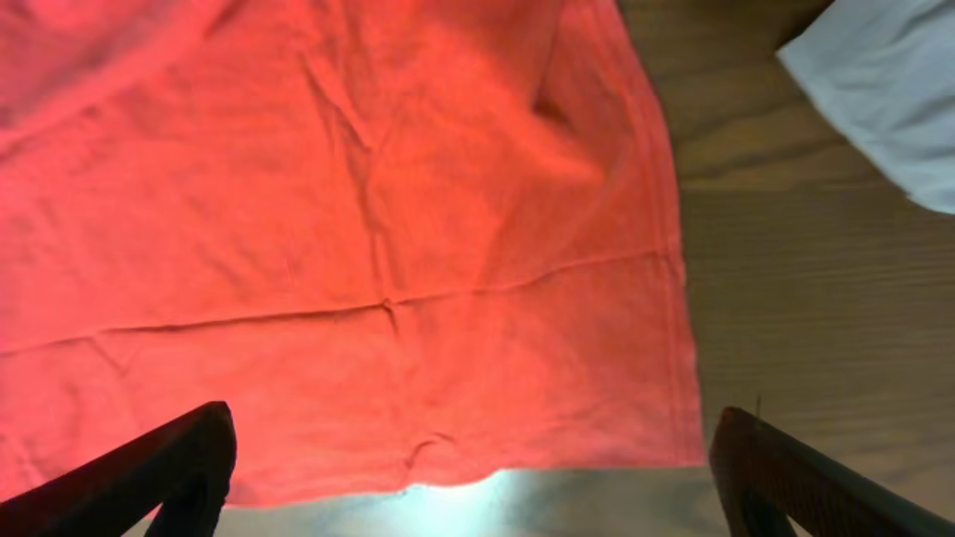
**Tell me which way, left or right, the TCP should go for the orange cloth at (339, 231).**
Left.

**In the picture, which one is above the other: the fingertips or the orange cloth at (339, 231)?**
The orange cloth at (339, 231).

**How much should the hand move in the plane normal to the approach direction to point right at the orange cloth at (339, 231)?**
73 millimeters to the left / 20 millimeters down.

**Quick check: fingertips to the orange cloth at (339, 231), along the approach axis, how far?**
172 millimeters.

